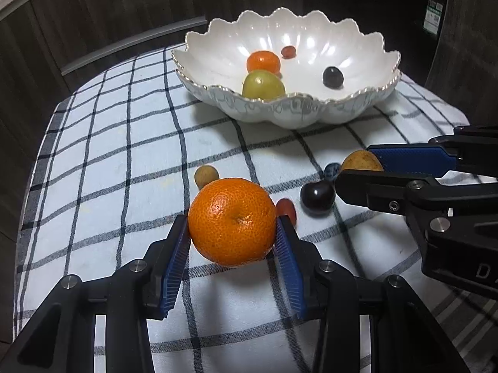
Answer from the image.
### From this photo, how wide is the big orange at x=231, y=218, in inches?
About 1.7 in, judging by the image.

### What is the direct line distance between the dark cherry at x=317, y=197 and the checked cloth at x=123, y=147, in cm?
Somewhere around 21.5 cm.

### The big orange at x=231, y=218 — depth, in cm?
Close to 10.5 cm.

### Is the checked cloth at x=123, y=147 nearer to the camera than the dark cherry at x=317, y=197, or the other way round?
I'd say the dark cherry.

